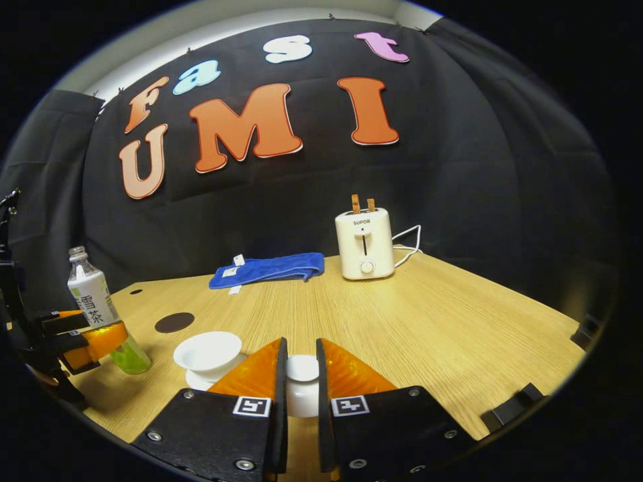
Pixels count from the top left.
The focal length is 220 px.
How far back is the folded blue cloth at pixel (270, 269) relative to the wooden table at pixel (457, 335), as seen by the camera? Tell me briefly. -> I'd say 40.2 cm.
Which is the far one, the dark round coaster at pixel (174, 322) or the teacup at pixel (207, 351)? Tell me briefly. -> I think the dark round coaster.
what is distance of the white lid at pixel (303, 368) to the camera
Tell me briefly. -> 10.3 cm from the camera.
please estimate depth for point (286, 185)
Tell me briefly. -> Somewhere near 67.8 cm.
Please report the distance between the lens and the cream toaster at pixel (364, 244). Tell me briefly. -> 46.5 cm.
